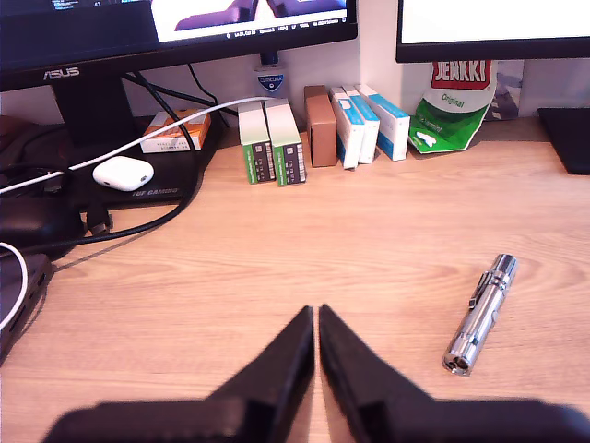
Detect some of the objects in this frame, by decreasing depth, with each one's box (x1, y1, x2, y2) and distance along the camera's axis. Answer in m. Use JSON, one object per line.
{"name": "green candy bag", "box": [409, 60, 497, 153], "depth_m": 0.528}
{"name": "orange and white box", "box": [141, 109, 211, 153], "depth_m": 0.513}
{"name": "blue and white box", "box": [355, 84, 410, 161], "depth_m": 0.489}
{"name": "brown box", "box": [304, 85, 337, 167], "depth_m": 0.483}
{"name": "blue and white box", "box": [343, 86, 380, 164], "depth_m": 0.479}
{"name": "blue and white box", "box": [329, 88, 364, 169], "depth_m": 0.473}
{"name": "black cable", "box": [0, 162, 74, 198], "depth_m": 0.467}
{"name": "green and white box", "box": [238, 102, 276, 184], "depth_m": 0.450}
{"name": "green and white box", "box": [265, 99, 306, 186], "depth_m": 0.443}
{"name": "black computer monitor", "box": [396, 0, 590, 174], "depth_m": 0.432}
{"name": "black computer monitor", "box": [0, 0, 358, 143], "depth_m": 0.417}
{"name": "black computer mouse", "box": [0, 197, 87, 259], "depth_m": 0.373}
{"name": "white cable", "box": [0, 243, 29, 332], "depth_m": 0.303}
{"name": "silver metal flashlight", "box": [443, 254, 518, 377], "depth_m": 0.293}

